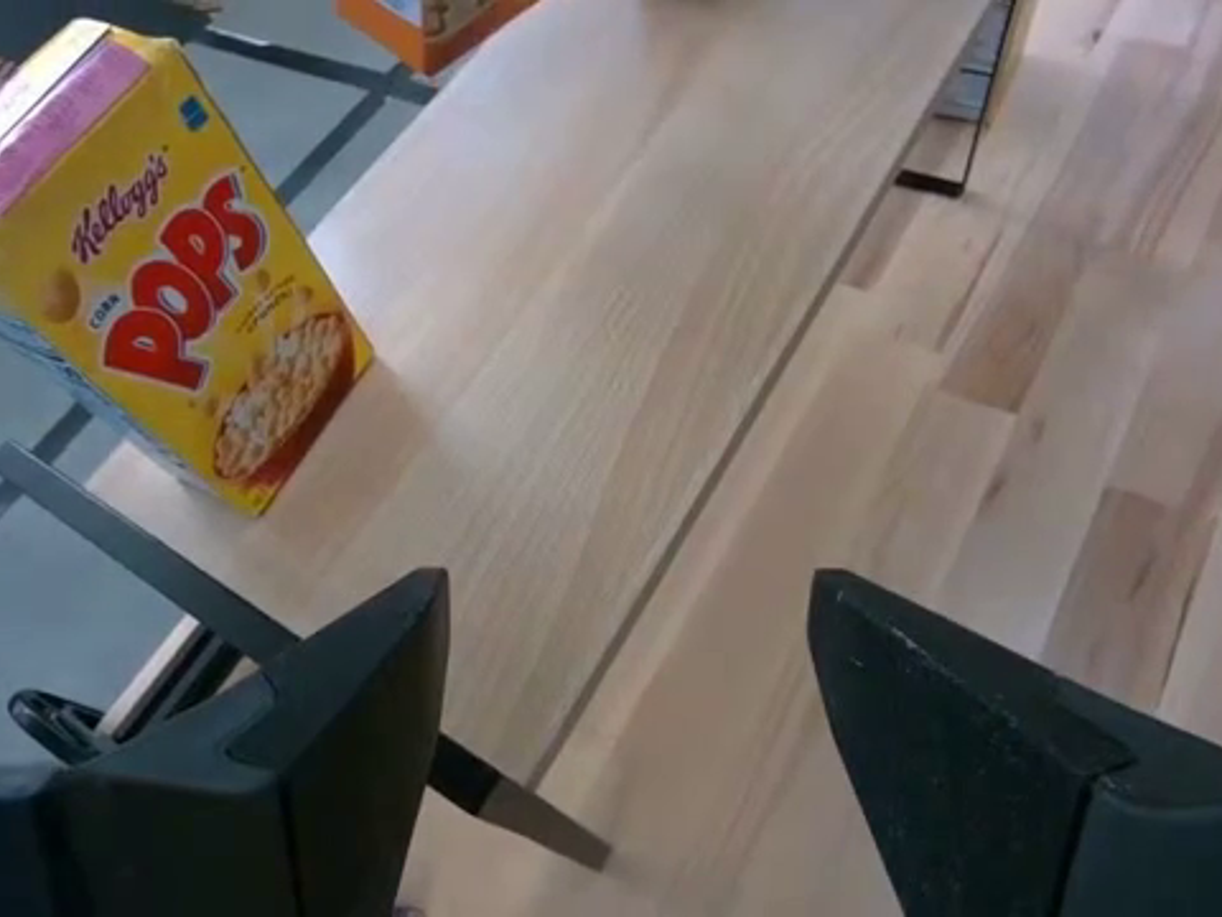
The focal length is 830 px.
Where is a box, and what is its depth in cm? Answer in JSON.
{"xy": [92, 212], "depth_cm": 19.1}
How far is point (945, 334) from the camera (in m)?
0.424
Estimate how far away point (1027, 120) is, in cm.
48.5
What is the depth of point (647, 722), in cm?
35.8
